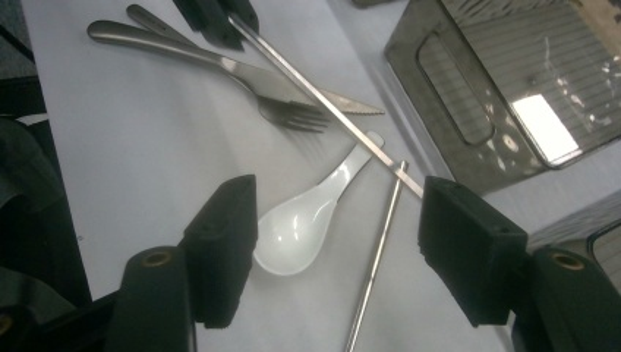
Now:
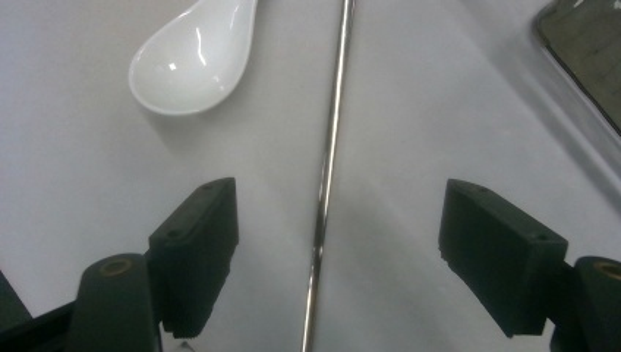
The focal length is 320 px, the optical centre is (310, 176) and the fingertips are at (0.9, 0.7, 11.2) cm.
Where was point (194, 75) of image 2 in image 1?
[291, 247]
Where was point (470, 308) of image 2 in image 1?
out of view
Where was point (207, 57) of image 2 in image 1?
[299, 236]
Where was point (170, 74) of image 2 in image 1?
[278, 244]
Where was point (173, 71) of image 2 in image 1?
[280, 242]
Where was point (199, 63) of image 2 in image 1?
[295, 239]
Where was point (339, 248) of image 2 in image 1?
out of view
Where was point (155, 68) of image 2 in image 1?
[270, 238]
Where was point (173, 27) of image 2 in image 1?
[283, 209]
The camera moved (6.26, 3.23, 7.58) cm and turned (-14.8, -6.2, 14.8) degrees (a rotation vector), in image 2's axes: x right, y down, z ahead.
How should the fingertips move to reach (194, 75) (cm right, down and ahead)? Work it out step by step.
Same point in image 1: (291, 247)
Lens distortion: small
Without the rotation = (291, 247) rotated by (14.8, 6.2, -14.8) degrees = (333, 162)
Disparity in x = 333 - 194 = 139 px
Pixels from centre = 333 - 310 = 23 px
Depth = (focal length · move right - pixels from centre · move ahead) / disparity = (320 · 6.26 - 23 · 7.58) / 139 = (2003.2 - 174.34) / 139 = 1828.86 / 139 = 13.2 cm
Right of the camera = (x - centre x) · depth / focal length = (194 - 310) · 13.2 / 320 = -4.8 cm
Down from the camera = (y - centre y) · depth / focal length = (75 - 176) · 13.2 / 320 = -4.2 cm
Offset = (right, down, depth) - fingertips = (-4.8, -4.2, 13.2) - (0.9, 0.7, 11.2) = (-5.7, -4.9, 2.0) cm
Would closing now pinch that exact spot? no
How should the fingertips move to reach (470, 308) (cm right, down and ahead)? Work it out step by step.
Same point in image 1: out of view, so can't triangulate
Depth ≈ 13.8 cm
Right of the camera = (x - centre x) · depth / focal length = (470 - 310) · 13.8 / 320 = 6.9 cm
Down from the camera = (y - centre y) · depth / focal length = (308 - 176) · 13.8 / 320 = 5.7 cm
Offset = (right, down, depth) - fingertips = (6.9, 5.7, 13.8) - (0.9, 0.7, 11.2) = (6.0, 5.0, 2.6) cm
Would closing now pinch that exact spot? no
